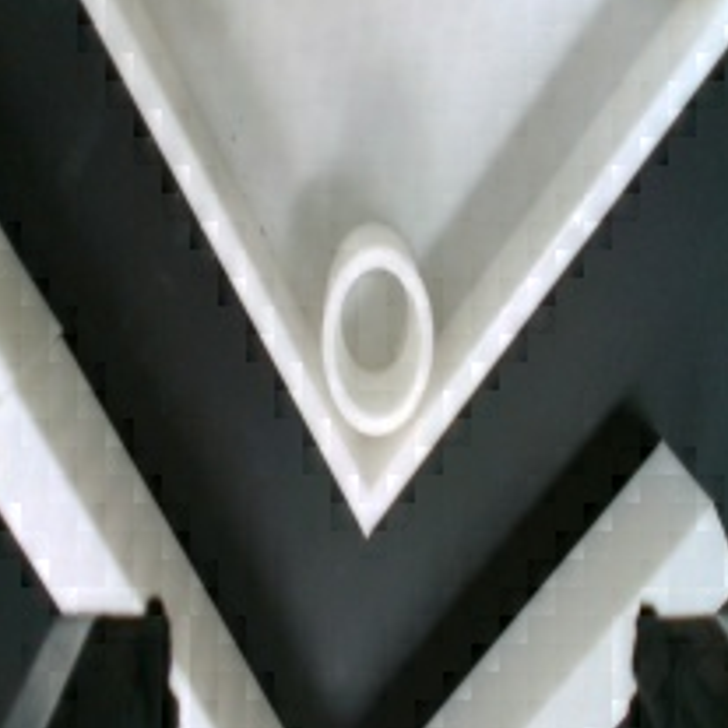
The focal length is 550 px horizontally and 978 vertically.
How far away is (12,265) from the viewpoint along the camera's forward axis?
177 mm

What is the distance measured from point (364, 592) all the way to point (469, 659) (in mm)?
44

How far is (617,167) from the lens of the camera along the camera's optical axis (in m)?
0.16

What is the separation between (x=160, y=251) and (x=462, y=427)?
4.26 inches

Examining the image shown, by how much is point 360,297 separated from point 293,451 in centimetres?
3.9

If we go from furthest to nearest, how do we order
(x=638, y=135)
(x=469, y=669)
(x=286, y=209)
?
(x=469, y=669) → (x=286, y=209) → (x=638, y=135)

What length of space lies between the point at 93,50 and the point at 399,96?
0.312 ft

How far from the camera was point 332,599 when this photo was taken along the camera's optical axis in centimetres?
20.5

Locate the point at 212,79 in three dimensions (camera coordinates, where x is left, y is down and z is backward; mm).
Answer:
(47, -50, -174)

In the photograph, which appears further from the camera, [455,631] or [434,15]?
[455,631]

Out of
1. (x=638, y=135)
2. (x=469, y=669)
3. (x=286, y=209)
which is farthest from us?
(x=469, y=669)

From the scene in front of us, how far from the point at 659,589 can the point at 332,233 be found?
0.12 metres

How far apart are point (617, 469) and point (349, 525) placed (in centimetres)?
9.8

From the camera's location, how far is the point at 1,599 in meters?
0.20

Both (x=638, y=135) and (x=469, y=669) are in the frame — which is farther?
(x=469, y=669)

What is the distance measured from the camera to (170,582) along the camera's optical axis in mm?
183

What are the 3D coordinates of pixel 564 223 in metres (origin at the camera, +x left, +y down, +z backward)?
(-0.058, -0.023, -0.161)

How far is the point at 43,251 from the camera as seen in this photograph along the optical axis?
0.18 m

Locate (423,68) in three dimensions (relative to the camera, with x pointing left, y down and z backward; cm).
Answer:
(-1.9, -5.3, -17.7)

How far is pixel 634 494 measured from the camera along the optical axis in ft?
0.65

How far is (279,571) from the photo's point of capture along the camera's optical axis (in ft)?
0.67

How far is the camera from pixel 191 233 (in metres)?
0.18
